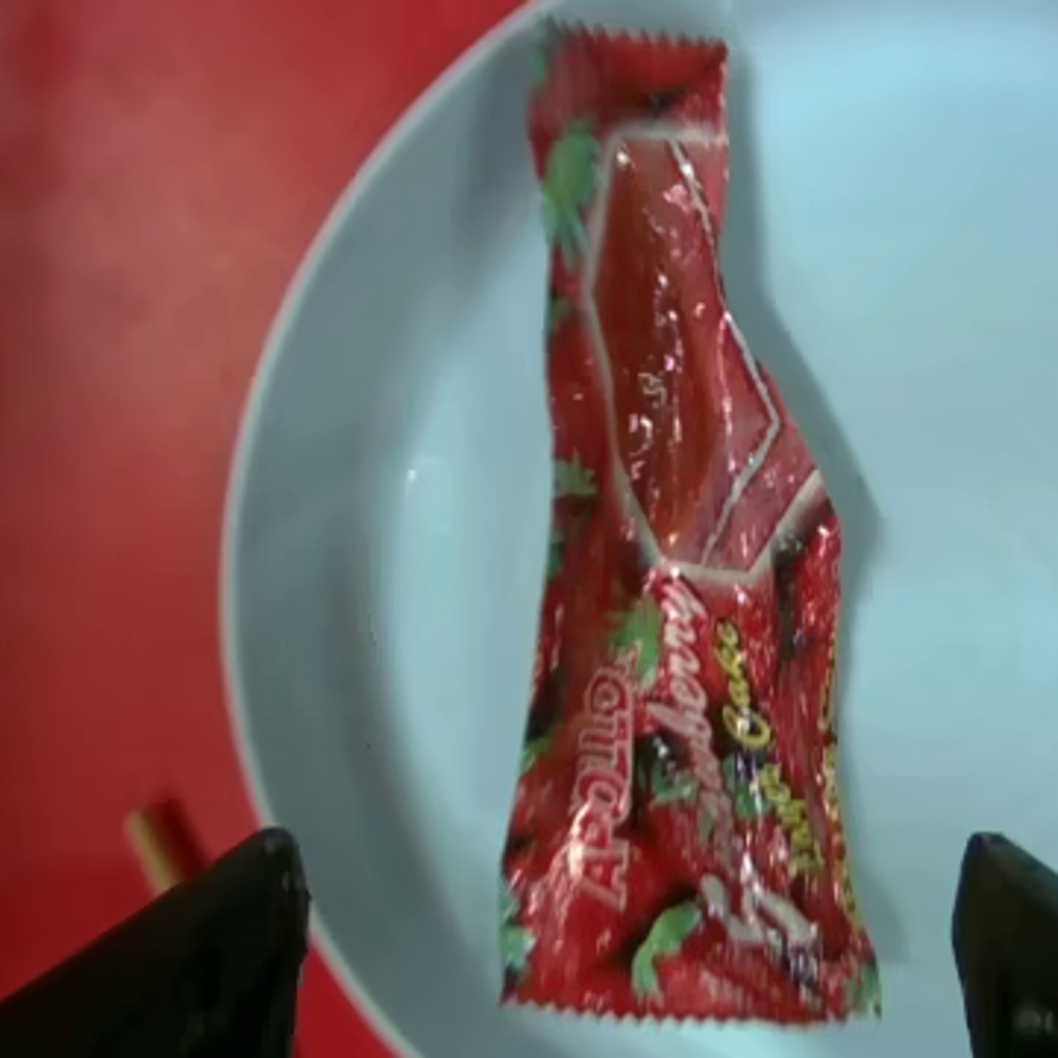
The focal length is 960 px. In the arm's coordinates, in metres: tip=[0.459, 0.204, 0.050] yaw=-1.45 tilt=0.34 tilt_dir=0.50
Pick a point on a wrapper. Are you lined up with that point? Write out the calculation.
Wrapper: pixel (680, 915)
Spot straight below the gripper: (666, 744)
Offset right in the picture ~ 0.002 m
Offset up in the picture ~ -0.025 m
Picture right, in the arm's axes = (cos(yaw), sin(yaw)) = (cos(-1.45), sin(-1.45)) = (0.121, -0.993)
Picture up, in the arm's axes = (-sin(yaw), cos(yaw)) = (0.993, 0.121)
Move = offset right * picture right + offset up * picture up = 0.002 * (0.121, -0.993) + (-0.025) * (0.993, 0.121) = (-0.025, -0.005) m
Target = tip + move = (0.459, 0.204) + (-0.025, -0.005) = (0.434, 0.199) m
Length of the move = sqrt((-0.025)**2 + (-0.005)**2) = 0.025 m
Lined up (within 0.02 m)? 0.025 >= 0.02, so no
